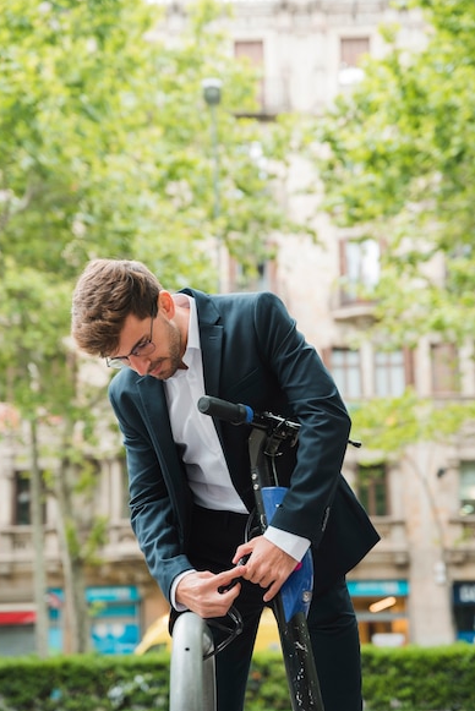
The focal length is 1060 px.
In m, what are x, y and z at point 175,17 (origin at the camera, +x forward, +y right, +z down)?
(30.16, -1.75, -9.57)

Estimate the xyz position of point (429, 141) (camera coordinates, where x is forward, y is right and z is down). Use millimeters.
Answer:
(12533, 2257, -2523)

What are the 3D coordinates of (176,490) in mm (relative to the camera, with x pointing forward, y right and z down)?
(2814, -160, 356)

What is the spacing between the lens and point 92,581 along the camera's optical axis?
2768 cm

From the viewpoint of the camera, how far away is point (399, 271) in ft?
51.4

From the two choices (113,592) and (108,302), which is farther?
(113,592)

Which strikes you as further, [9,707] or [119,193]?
[119,193]

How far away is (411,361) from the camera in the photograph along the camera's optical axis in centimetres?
2833

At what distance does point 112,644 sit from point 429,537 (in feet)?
28.3

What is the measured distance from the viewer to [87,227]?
15.1m

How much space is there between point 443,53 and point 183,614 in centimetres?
1072

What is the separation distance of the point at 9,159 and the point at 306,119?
10.7 metres

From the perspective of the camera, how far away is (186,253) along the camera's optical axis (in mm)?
16131

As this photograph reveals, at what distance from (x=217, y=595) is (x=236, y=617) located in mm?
176

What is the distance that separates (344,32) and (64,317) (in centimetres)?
1791

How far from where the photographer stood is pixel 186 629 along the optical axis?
8.24 ft

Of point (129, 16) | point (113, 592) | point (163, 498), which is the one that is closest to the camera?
point (163, 498)

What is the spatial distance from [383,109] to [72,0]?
385 centimetres

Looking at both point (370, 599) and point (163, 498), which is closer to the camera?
point (163, 498)

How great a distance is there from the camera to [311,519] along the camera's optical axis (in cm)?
258

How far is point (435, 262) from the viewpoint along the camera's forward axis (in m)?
28.6

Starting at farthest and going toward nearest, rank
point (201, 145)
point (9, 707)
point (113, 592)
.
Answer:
point (113, 592), point (201, 145), point (9, 707)

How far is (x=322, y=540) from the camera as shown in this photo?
2.88 m
